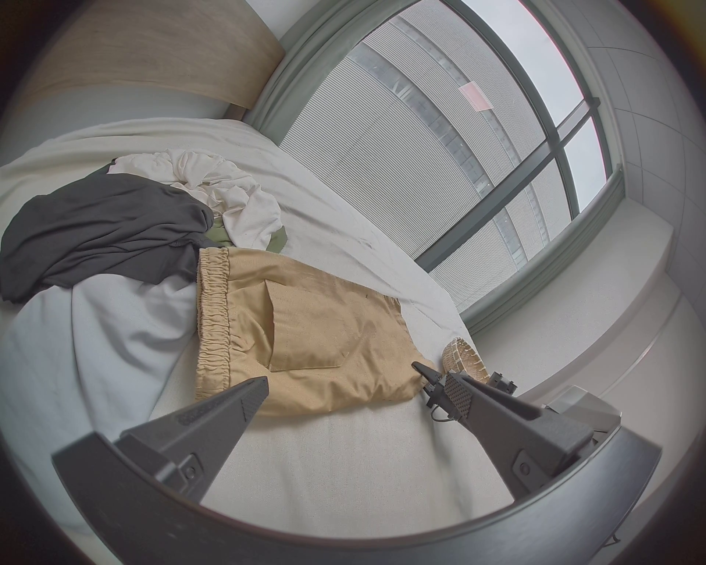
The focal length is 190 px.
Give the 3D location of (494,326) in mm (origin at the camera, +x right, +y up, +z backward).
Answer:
(1471, -448, -1655)

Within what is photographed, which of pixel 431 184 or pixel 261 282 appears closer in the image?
pixel 261 282

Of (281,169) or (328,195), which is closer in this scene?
(281,169)

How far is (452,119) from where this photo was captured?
0.89 m

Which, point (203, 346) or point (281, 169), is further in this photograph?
point (281, 169)

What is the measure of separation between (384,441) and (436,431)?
168mm

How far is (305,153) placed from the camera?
98.8 centimetres

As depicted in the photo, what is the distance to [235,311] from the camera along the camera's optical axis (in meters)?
0.17

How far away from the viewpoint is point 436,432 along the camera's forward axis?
31.8 centimetres

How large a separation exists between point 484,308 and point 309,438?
1848 millimetres

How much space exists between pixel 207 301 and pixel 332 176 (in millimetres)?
1152

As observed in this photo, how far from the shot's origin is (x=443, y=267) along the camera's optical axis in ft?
4.68

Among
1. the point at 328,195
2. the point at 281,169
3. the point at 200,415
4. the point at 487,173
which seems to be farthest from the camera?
the point at 487,173

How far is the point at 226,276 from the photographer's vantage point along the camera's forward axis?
0.18 m

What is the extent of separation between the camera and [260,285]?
0.23m

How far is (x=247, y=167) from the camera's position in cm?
46.8

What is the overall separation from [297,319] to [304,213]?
0.39 metres

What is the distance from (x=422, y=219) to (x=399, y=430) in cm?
132.8

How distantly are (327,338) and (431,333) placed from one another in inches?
20.11

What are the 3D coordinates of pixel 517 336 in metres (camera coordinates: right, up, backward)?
(1.593, -0.514, -1.434)

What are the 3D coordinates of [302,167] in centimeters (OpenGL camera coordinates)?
(-26.9, 62.2, -90.7)

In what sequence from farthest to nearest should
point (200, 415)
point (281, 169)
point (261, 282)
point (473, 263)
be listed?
point (473, 263)
point (281, 169)
point (261, 282)
point (200, 415)

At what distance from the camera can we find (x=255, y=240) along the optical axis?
308 millimetres
